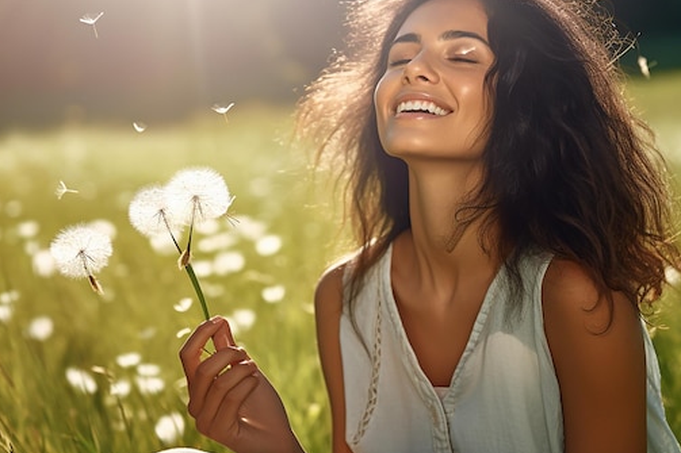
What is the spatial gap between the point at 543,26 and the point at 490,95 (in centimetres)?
26

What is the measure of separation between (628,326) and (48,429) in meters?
1.36

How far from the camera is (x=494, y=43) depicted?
220cm

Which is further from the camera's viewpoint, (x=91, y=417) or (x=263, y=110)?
(x=263, y=110)

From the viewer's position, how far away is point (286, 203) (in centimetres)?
608

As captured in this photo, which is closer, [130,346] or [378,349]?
[378,349]

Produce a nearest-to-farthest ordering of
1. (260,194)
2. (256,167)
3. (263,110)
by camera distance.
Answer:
(260,194), (256,167), (263,110)

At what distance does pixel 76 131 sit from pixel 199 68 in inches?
537

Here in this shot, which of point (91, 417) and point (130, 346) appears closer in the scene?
point (91, 417)

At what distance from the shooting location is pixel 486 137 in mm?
2156

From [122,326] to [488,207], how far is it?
1757mm

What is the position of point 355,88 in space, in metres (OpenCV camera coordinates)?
(0.04, -0.34, 2.65)

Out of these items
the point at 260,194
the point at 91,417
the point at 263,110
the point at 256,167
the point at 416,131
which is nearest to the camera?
the point at 416,131

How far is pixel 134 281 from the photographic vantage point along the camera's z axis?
413 cm

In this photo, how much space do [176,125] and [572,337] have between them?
1663cm

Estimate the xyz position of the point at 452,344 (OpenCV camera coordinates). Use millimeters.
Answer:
(233, 244, 2236)

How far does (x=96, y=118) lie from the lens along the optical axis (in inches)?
790

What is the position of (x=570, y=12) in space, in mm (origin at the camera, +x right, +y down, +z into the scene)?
(507, -471, 2367)

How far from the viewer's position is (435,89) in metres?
2.08

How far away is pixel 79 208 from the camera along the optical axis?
19.3 ft

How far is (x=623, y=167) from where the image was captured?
2241 millimetres

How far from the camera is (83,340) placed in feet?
11.6

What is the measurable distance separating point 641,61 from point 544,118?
326mm
